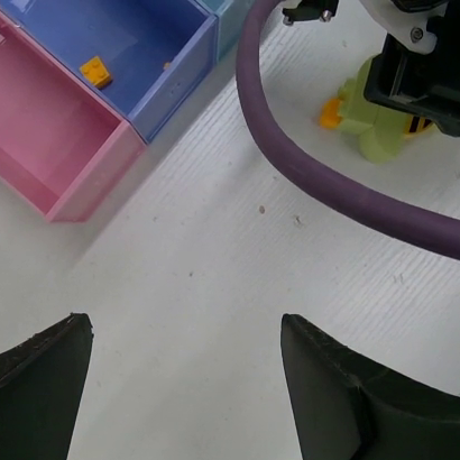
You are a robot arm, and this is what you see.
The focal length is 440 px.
### Suppose the picture is rotated 360 degrees. Which side of the gripper would the yellow brick @ column 95, row 72 then be on, right or left?
Left.

### Scanning the photo from its right edge to its left, does the centre come before or after the yellow brick @ column 95, row 72?
Before.

